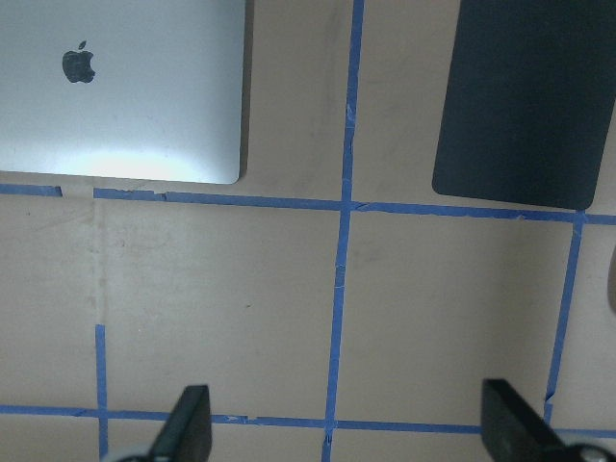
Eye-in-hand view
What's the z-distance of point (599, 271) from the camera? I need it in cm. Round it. approximately 46 centimeters
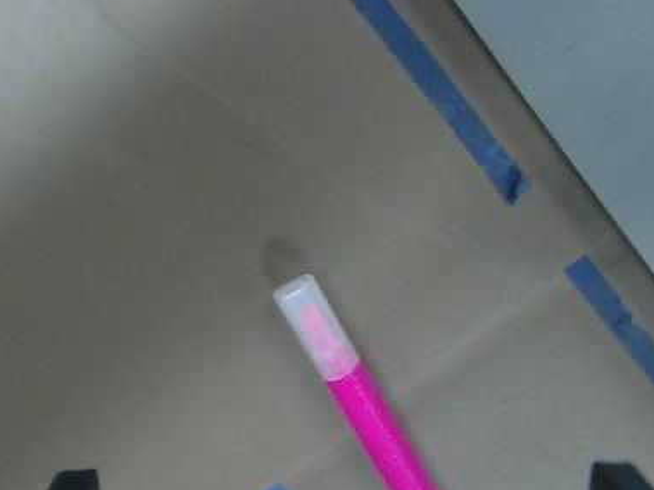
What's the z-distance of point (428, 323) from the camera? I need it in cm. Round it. approximately 29 centimeters
